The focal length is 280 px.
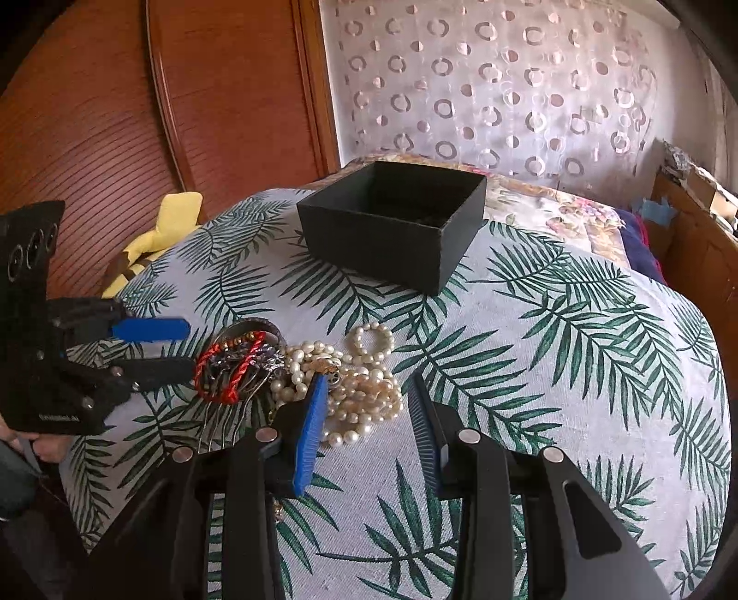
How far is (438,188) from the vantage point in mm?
261

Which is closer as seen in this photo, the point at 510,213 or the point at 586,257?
the point at 586,257

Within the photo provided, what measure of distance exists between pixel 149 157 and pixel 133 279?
24.49 inches

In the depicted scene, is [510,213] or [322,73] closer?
[510,213]

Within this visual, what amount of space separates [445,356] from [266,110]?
1192mm

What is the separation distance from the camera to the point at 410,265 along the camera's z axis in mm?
196

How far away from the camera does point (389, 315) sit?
19.8cm

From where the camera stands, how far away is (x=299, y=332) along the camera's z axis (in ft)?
0.640

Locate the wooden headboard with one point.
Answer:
(139, 116)

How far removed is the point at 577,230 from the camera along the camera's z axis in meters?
0.787

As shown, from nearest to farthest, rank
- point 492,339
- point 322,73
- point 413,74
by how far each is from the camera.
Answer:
point 492,339, point 413,74, point 322,73

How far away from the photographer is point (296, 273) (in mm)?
246

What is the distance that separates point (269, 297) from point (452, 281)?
0.488 ft

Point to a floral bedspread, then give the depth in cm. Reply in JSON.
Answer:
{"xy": [553, 208], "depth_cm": 90.5}

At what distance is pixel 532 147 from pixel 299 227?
6.302 feet

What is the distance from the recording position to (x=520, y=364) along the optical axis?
0.155 meters

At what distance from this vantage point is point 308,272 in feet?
0.805

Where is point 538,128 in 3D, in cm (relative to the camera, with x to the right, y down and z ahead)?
(112.4, -120.0, 132.3)

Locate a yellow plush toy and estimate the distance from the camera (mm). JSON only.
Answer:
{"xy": [157, 236], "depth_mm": 500}

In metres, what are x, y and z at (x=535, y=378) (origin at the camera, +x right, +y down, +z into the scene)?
(0.101, 0.040, 0.146)
